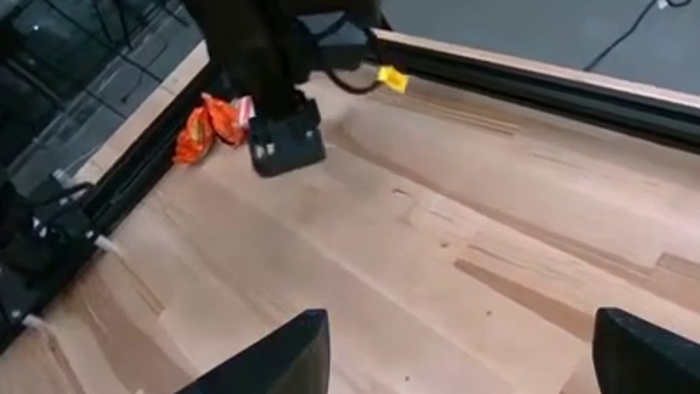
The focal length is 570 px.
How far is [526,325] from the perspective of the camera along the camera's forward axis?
1.083ft

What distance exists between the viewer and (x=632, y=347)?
84 millimetres

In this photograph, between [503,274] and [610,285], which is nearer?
[610,285]

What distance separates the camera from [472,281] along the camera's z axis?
0.370 m

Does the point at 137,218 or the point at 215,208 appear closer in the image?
the point at 215,208

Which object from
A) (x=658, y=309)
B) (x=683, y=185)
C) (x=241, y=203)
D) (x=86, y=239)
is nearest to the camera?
(x=658, y=309)

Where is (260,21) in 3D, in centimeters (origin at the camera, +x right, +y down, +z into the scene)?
(-5.8, -11.7, 39.7)

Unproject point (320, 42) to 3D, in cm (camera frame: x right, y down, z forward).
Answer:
(-2.1, -11.6, 44.2)

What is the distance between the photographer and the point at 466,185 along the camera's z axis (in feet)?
1.384

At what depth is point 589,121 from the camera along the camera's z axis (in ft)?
1.291

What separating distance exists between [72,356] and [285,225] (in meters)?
0.251

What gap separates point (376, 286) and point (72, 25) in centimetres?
347.2

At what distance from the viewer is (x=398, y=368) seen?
1.185 ft

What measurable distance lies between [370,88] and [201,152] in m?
0.208

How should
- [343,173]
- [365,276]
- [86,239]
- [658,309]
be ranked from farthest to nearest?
1. [86,239]
2. [343,173]
3. [365,276]
4. [658,309]

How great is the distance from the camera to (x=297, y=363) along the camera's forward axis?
0.083 m

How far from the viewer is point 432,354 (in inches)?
13.94

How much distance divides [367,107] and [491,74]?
0.133 metres

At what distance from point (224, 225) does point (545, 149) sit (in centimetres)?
31.0

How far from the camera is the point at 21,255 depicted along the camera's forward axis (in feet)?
2.036

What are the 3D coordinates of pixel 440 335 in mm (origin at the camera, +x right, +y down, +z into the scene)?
(59, 90, 358)

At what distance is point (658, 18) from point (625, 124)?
1467 mm

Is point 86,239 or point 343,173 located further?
point 86,239
